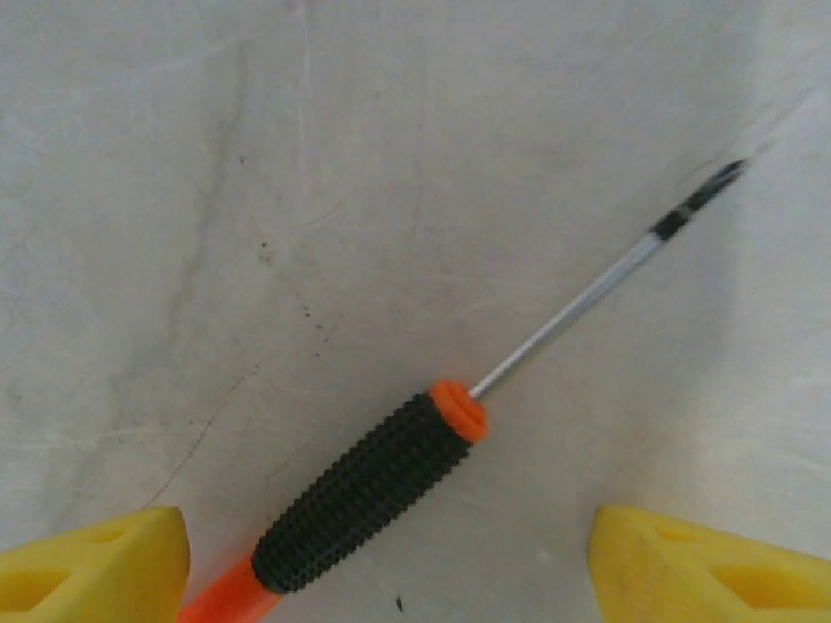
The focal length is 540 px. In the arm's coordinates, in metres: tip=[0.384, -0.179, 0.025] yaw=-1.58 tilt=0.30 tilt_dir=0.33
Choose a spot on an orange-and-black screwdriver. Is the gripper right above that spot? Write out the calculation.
Orange-and-black screwdriver: at (364, 489)
Spot straight below the gripper: (388, 537)
Gap right in the image ≈ -0.004 m
Gap up in the image ≈ 0.011 m
Image right, in the arm's axes = (cos(yaw), sin(yaw)) = (cos(-1.58), sin(-1.58)) = (-0.009, -1.000)
Image up, in the arm's axes = (-sin(yaw), cos(yaw)) = (1.000, -0.009)
Move = gap right * image right + gap up * image up = -0.004 * (-0.009, -1.000) + 0.011 * (1.000, -0.009) = (0.011, 0.004) m
Goal = tip + move = (0.384, -0.179) + (0.011, 0.004) = (0.395, -0.175) m
Distance to move = sqrt(0.011^2 + 0.004^2) = 0.012 m
Lined up (within 0.02 m)? 0.012 < 0.02, so yes
